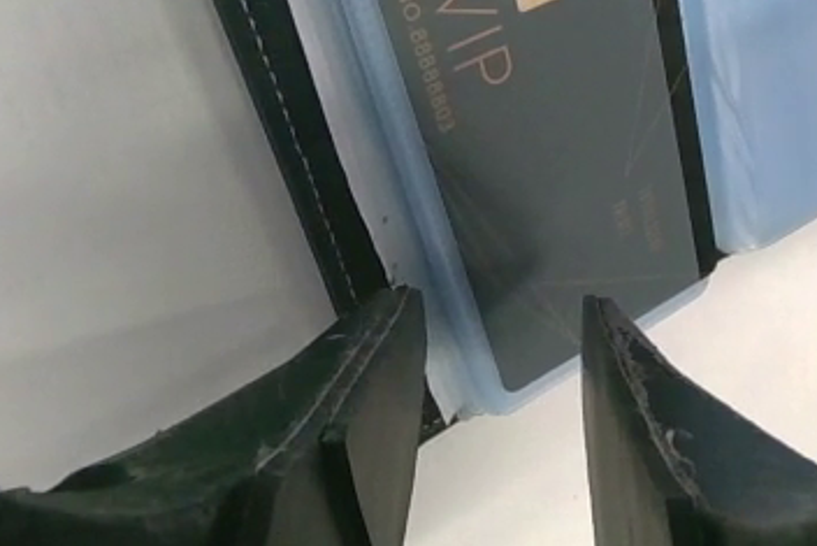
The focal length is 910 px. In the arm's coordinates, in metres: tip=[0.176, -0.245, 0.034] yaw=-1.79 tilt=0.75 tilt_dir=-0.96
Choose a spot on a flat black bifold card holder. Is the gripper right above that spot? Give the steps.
Flat black bifold card holder: at (272, 59)
Spot straight below the gripper: (458, 272)
Offset right in the picture ≈ -0.028 m
Offset up in the picture ≈ 0.040 m
Picture right, in the arm's axes = (cos(yaw), sin(yaw)) = (cos(-1.79), sin(-1.79)) = (-0.217, -0.976)
Picture up, in the arm's axes = (-sin(yaw), cos(yaw)) = (0.976, -0.217)
Move = offset right × picture right + offset up × picture up = -0.028 × (-0.217, -0.976) + 0.040 × (0.976, -0.217) = (0.045, 0.019) m
Goal = tip + move = (0.176, -0.245) + (0.045, 0.019) = (0.221, -0.226) m
Length of the move = √(0.045² + 0.019²) = 0.049 m
Lined up (within 0.02 m)? 0.049 ≥ 0.02, so no
